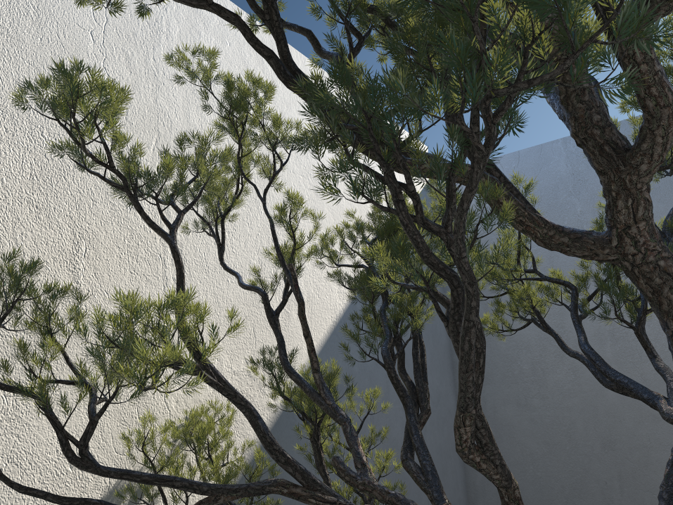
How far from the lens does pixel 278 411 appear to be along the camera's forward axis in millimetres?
2782

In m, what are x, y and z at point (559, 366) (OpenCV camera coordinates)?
(1.52, 0.78, 4.18)

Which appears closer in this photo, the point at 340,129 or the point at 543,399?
the point at 340,129

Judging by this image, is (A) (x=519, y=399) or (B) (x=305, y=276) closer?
(B) (x=305, y=276)

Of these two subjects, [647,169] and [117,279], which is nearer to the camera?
[647,169]

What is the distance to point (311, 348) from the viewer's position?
1.76 meters

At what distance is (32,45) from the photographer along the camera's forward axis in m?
2.12

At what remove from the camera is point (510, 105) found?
82cm

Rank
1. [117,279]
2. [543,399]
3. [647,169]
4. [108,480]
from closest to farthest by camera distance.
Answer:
1. [647,169]
2. [108,480]
3. [117,279]
4. [543,399]

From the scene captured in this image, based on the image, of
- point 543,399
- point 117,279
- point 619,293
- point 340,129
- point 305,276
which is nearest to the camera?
point 340,129

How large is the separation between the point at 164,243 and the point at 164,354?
4.74ft

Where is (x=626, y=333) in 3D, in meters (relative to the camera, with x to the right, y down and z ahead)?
(1.88, 0.52, 3.99)

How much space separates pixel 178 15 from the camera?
2.79m

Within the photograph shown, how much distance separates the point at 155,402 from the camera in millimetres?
2212

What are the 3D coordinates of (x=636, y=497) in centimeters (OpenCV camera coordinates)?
(188, 154, 379)

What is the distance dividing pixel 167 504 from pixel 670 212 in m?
1.64

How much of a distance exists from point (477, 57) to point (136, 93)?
77.1 inches

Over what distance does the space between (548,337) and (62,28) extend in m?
3.43

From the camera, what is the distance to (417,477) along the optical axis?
1.69 meters

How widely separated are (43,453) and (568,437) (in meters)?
3.37

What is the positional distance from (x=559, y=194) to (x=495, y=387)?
143 centimetres

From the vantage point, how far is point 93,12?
2.38m

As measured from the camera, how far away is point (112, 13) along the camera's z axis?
142 cm
